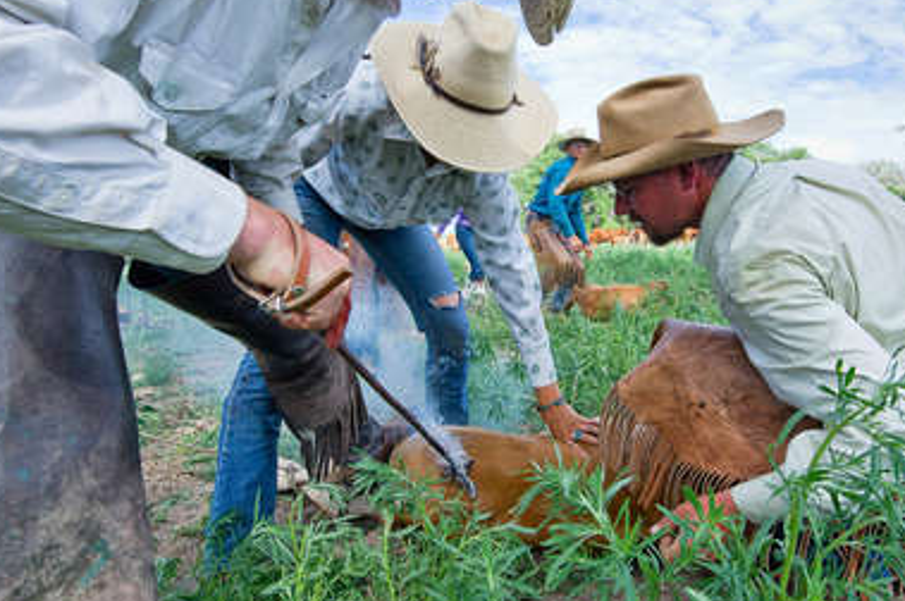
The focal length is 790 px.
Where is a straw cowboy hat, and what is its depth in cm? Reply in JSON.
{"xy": [662, 132], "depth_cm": 122.9}
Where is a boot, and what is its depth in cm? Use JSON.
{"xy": [280, 363], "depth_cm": 110.1}
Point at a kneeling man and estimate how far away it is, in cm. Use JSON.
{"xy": [839, 296], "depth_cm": 109.2}
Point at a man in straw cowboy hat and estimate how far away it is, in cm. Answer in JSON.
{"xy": [390, 203], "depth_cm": 156.9}
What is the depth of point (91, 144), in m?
0.58
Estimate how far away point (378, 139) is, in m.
1.49
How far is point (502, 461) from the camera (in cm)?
128.5
